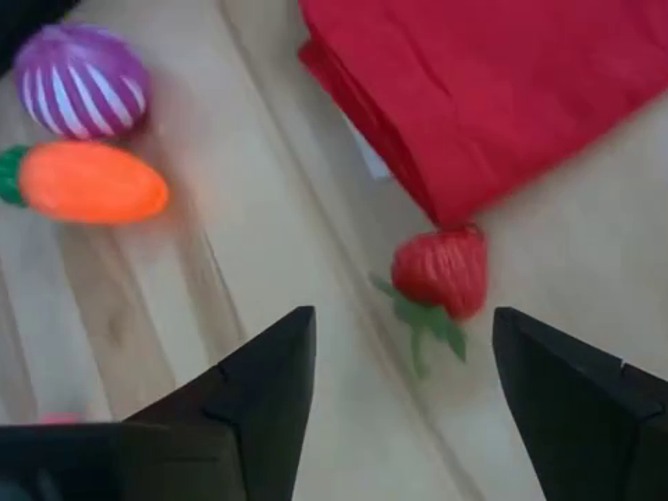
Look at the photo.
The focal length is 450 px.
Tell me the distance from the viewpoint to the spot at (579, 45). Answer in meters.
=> ~0.146 meters
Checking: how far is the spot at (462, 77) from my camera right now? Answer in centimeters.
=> ~15.8 centimeters
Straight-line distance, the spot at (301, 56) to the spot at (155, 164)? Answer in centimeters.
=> ~9.6 centimeters
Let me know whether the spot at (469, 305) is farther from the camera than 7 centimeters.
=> Yep
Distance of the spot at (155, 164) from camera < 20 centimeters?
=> Nope
